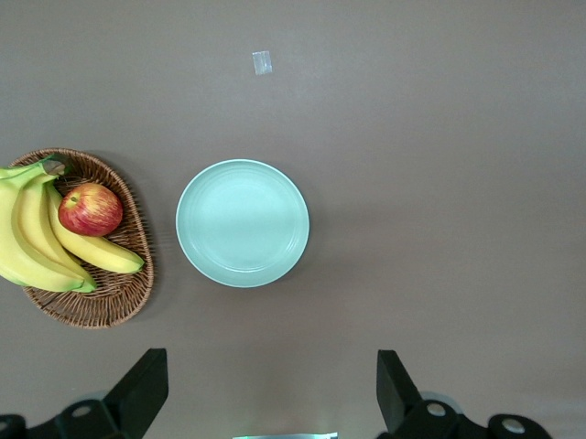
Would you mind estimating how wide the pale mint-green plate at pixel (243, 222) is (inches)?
Around 7.8 in
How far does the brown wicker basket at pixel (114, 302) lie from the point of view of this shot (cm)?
Around 56.5 cm
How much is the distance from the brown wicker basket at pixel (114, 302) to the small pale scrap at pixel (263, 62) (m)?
Around 0.435 m
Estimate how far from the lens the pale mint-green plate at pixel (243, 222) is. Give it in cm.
Around 55.1 cm
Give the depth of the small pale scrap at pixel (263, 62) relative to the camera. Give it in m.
Around 0.502 m
